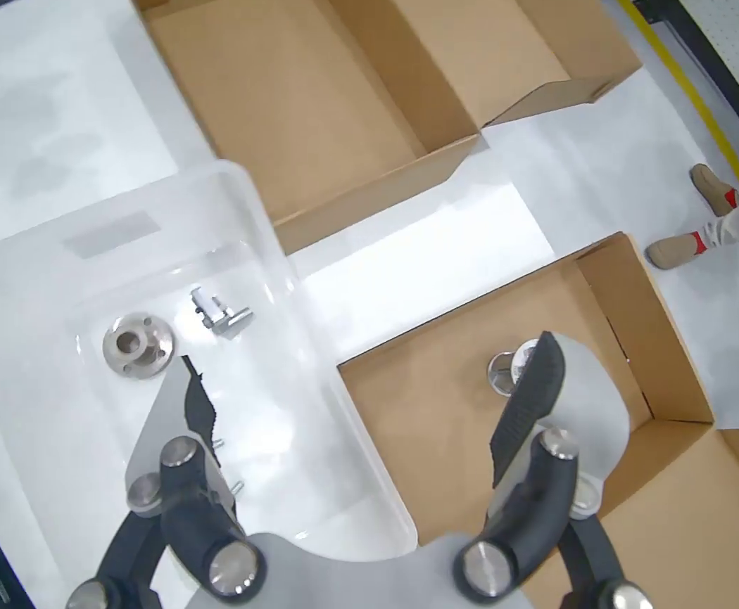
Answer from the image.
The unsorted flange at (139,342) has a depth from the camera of 27.9 centimetres.
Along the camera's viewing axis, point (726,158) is 129.6 centimetres out.
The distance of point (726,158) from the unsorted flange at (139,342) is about 209.3 centimetres.
